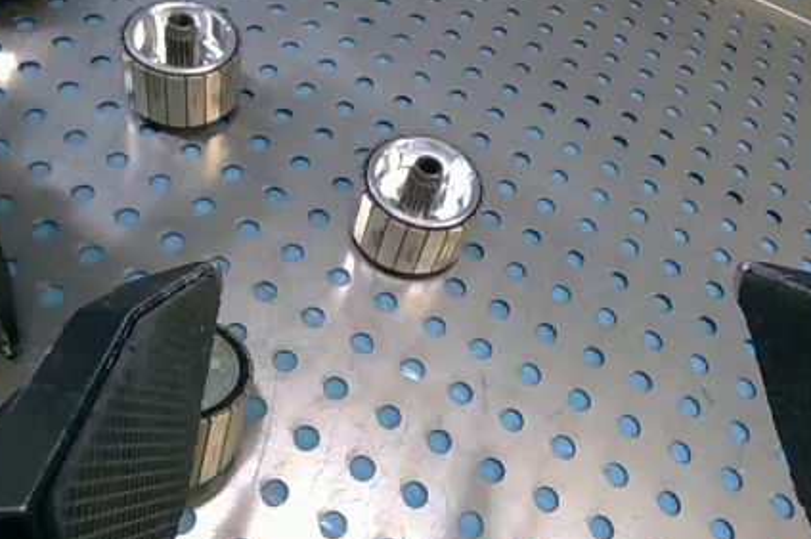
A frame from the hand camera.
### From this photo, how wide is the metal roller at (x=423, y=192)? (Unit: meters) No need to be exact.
0.03 meters

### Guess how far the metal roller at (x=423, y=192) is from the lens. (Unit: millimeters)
208 millimeters

